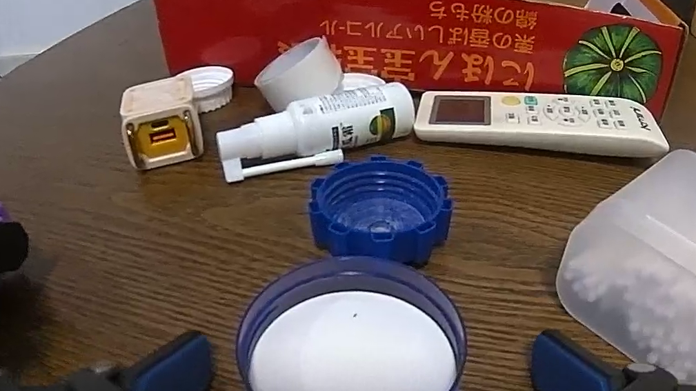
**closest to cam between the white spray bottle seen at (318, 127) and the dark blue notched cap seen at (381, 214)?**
dark blue notched cap

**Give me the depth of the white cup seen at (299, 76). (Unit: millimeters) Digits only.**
255

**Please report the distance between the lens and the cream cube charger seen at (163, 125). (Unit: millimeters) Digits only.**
235

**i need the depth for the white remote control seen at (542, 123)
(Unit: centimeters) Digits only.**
24.2

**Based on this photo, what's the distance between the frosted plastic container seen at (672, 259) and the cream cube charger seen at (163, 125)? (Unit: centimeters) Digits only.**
22.5

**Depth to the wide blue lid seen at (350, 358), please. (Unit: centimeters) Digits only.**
15.0

